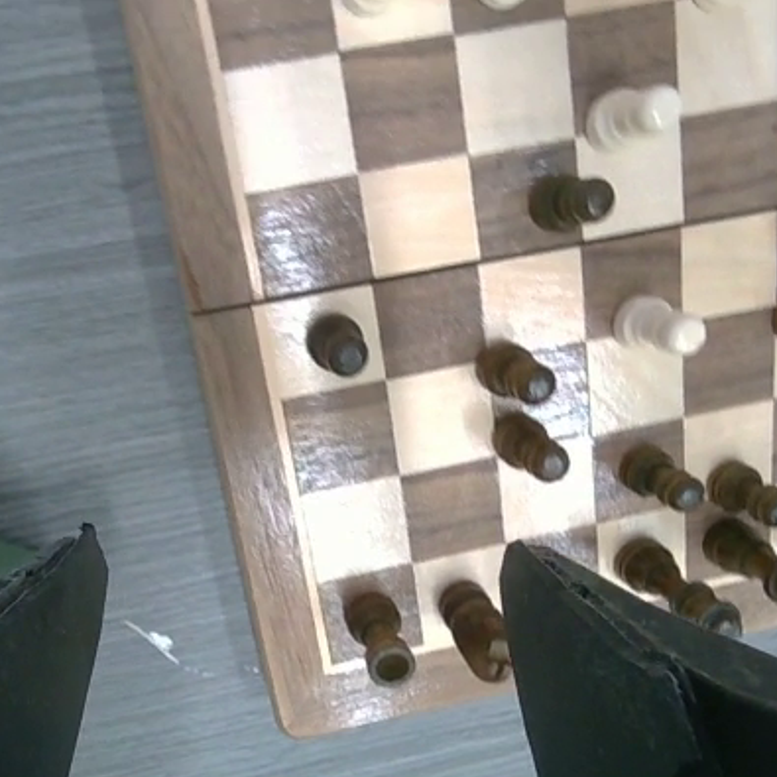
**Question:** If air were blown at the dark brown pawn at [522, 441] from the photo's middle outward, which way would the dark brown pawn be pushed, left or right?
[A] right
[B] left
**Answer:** [A] right

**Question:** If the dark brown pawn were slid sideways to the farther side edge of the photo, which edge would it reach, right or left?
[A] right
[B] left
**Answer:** [B] left

